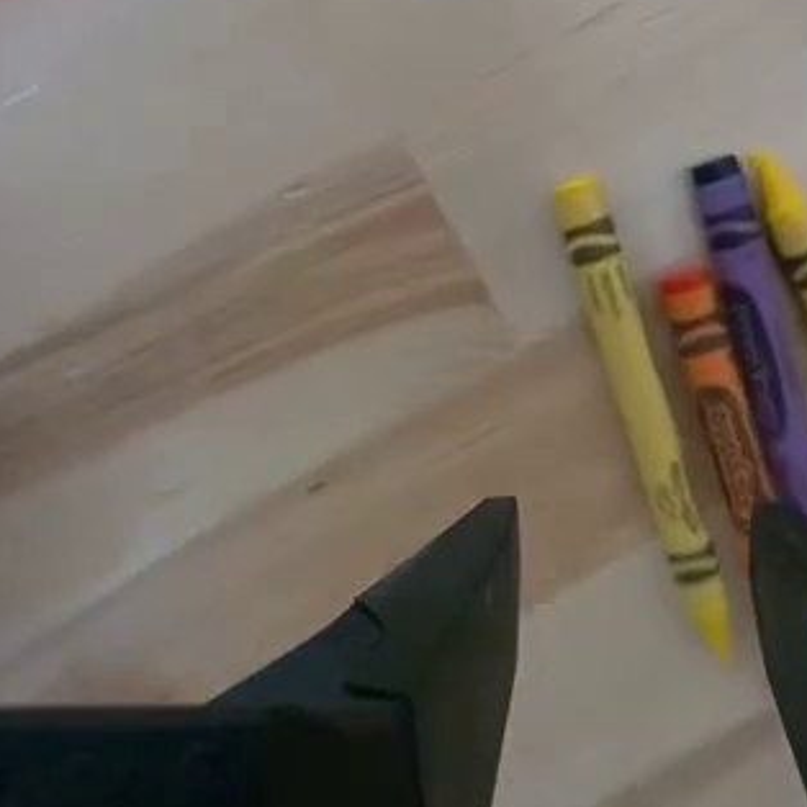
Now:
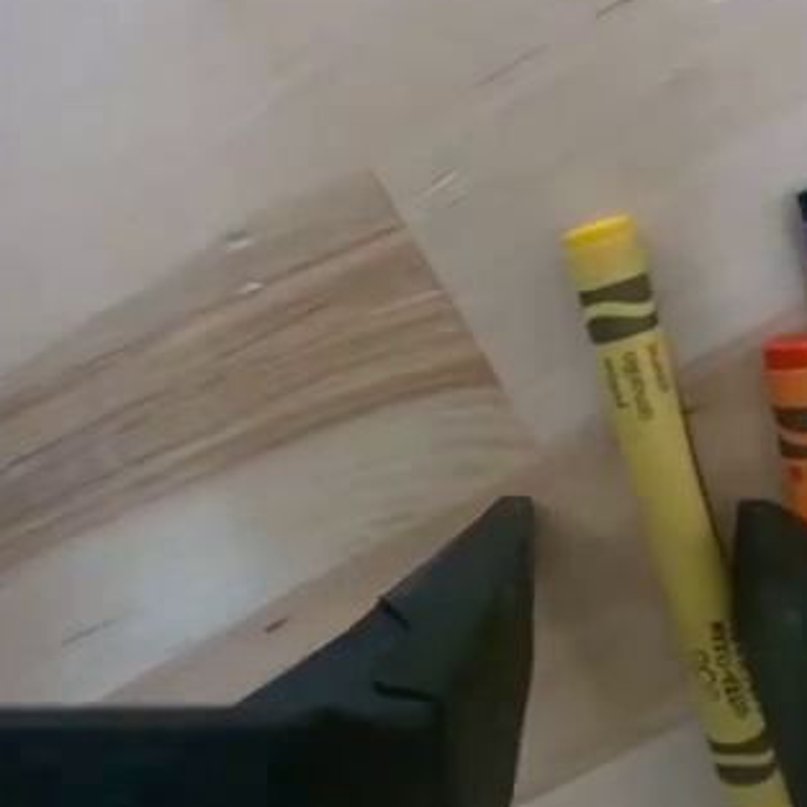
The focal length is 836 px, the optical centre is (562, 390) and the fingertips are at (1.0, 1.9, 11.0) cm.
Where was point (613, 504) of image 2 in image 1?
[581, 386]
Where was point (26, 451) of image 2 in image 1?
[125, 352]
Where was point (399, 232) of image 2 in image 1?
[420, 185]
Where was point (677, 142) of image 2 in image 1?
[618, 125]
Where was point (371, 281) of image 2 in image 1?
[394, 223]
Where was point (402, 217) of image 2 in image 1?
[423, 174]
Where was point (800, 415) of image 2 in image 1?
[690, 325]
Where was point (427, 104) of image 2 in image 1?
[443, 94]
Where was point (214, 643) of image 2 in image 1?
[266, 502]
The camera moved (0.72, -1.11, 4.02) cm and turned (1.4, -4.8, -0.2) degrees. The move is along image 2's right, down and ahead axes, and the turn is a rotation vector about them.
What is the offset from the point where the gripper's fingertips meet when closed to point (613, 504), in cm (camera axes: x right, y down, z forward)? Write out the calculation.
Same point in image 1: (581, 386)
Lens distortion: small
Corrected for the turn = (581, 386) rotated by (-1.4, 4.8, 0.2) degrees = (651, 407)
Parallax in y = 407 - 504 = -97 px
Pixels from centre = 407 - 390 = 17 px
Depth = (focal length * move down - pixels from centre * move ahead) / parallax = (836 * (-1.11) - 17 * 4.02) / (-97) = (-927.96 - 68.34) / (-97) = -996.3 / (-97) = 10.3 cm
Right of the camera = (x - centre x) * depth / focal length = (613 - 562) * 10.3 / 836 = 0.6 cm
Down from the camera = (y - centre y) * depth / focal length = (504 - 390) * 10.3 / 836 = 1.4 cm
Offset = (right, down, depth) - fingertips = (0.6, 1.4, 10.3) - (1.0, 1.9, 11.0) = (-0.4, -0.5, -0.7) cm
Is that point where the fingertips would close? yes
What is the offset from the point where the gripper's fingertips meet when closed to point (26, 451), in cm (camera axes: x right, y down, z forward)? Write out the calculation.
Same point in image 1: (125, 352)
Lens distortion: small
Corrected for the turn = (125, 352) rotated by (-1.4, 4.8, 0.2) degrees = (211, 372)
Parallax in x = 211 - 26 = 185 px
Pixels from centre = 211 - 562 = -351 px
Depth = (focal length * move right - pixels from centre * move ahead) / parallax = (836 * 0.72 - (-351) * 4.02) / 185 = (601.92 - (-1411.02)) / 185 = 2012.94 / 185 = 10.9 cm
Right of the camera = (x - centre x) * depth / focal length = (26 - 562) * 10.9 / 836 = -7.0 cm
Down from the camera = (y - centre y) * depth / focal length = (451 - 390) * 10.9 / 836 = 0.8 cm
Offset = (right, down, depth) - fingertips = (-7.0, 0.8, 10.9) - (1.0, 1.9, 11.0) = (-8.0, -1.1, -0.1) cm
Is that point where the fingertips would close? no
